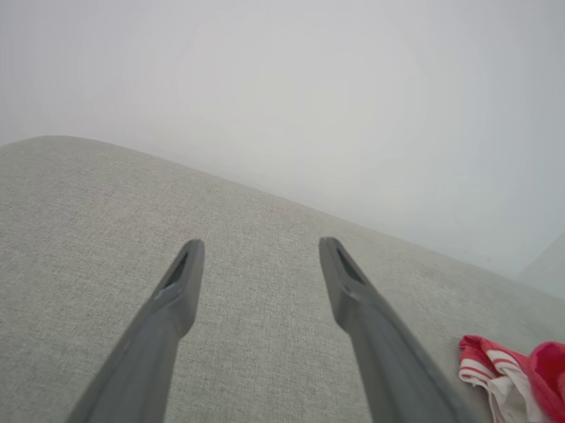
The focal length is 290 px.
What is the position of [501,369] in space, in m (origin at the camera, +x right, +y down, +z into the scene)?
(0.171, 0.125, 0.233)

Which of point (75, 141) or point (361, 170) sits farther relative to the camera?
point (361, 170)

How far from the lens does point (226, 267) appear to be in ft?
0.829

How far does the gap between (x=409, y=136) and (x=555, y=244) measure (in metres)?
0.499

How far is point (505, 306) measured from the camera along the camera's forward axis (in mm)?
331

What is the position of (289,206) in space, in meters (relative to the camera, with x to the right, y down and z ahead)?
(0.009, -0.007, 0.375)

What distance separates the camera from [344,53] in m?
0.468

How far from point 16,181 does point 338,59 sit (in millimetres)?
470

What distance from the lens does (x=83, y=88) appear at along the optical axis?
47.3 centimetres

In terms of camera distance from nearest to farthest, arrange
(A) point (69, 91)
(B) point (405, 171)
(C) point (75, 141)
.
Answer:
(C) point (75, 141), (A) point (69, 91), (B) point (405, 171)

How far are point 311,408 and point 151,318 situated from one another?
6.33 inches

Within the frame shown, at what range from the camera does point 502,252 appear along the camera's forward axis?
2.359 feet

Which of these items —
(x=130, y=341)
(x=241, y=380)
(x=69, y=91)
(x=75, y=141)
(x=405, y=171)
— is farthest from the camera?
(x=405, y=171)

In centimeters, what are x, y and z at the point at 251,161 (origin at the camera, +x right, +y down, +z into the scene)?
(-6.0, -9.9, 56.0)

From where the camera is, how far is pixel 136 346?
59mm

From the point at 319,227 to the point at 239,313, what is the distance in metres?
0.162

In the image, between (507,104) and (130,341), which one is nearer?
(130,341)

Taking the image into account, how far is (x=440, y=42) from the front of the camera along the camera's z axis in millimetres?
469

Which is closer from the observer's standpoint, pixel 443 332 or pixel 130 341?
pixel 130 341

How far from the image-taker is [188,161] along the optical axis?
1.807 ft

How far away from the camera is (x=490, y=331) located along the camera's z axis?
286mm

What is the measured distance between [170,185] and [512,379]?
0.365 metres

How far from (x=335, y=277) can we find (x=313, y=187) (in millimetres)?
522
